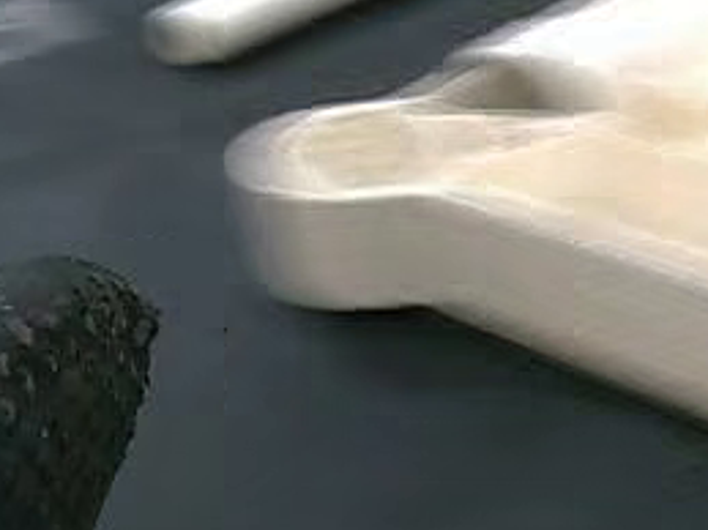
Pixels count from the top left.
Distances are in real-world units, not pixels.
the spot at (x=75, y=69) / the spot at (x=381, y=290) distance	23.9 centimetres.
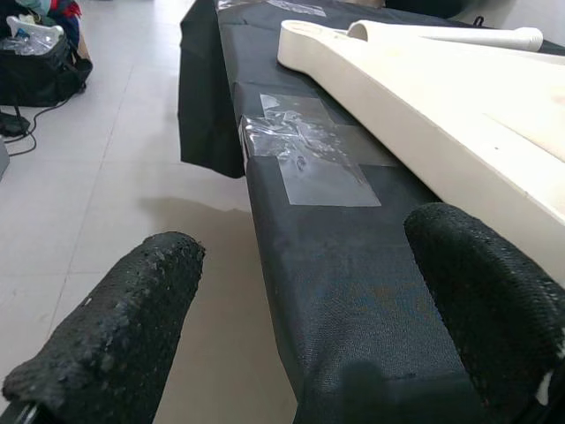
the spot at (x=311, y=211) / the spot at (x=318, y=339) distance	7.9 centimetres.
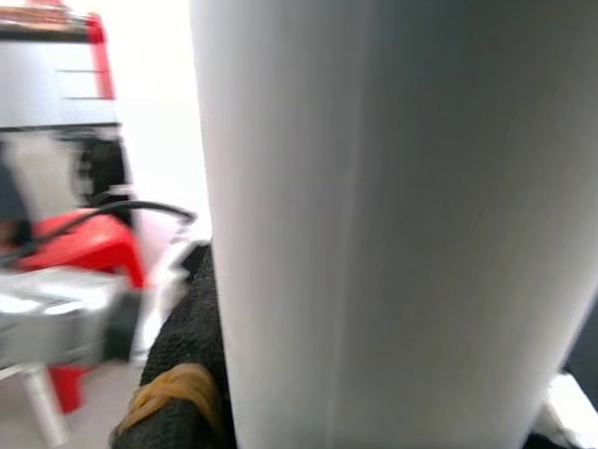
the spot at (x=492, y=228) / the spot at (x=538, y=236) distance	0.6 centimetres.
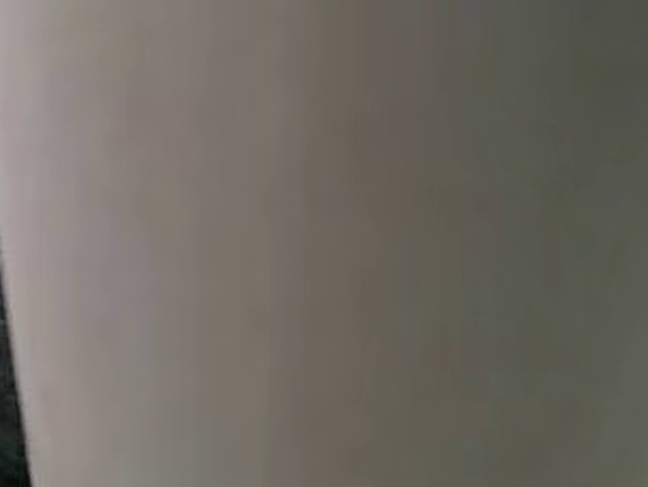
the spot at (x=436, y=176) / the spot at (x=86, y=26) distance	2.1 centimetres.
